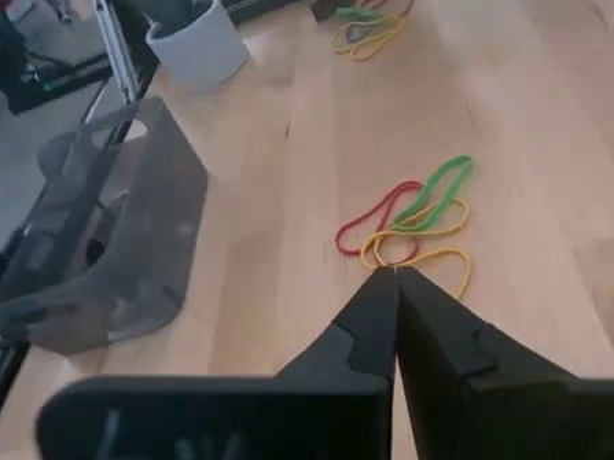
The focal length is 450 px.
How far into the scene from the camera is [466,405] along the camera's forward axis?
0.200 feet

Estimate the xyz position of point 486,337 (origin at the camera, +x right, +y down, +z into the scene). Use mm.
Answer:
(29, 17, 70)

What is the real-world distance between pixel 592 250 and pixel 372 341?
0.22m

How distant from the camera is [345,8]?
0.50 m

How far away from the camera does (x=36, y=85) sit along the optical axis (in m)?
0.77

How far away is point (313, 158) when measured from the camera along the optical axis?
386 mm

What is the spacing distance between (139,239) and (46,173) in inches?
7.19

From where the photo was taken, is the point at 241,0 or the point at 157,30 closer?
the point at 157,30

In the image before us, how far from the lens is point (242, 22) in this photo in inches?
25.26

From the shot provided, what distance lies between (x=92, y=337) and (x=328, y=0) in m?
0.44

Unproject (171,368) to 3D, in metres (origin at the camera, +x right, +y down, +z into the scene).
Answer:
(-0.090, 0.092, 0.308)

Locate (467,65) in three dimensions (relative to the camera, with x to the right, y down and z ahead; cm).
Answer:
(14.1, -14.5, 37.7)

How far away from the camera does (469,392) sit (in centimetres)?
6.0

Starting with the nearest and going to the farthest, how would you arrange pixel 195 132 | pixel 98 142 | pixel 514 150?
pixel 514 150, pixel 98 142, pixel 195 132

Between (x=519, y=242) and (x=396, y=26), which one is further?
(x=396, y=26)

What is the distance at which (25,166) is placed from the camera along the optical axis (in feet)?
10.17

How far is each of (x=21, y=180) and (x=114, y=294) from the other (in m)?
3.19

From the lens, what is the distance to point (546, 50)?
34.7cm

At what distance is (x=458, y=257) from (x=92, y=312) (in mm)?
240

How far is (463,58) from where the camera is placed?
38.5 centimetres

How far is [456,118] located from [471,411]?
31.8 cm

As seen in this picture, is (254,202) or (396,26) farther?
(396,26)

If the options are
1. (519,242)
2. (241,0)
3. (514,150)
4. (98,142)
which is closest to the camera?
(519,242)
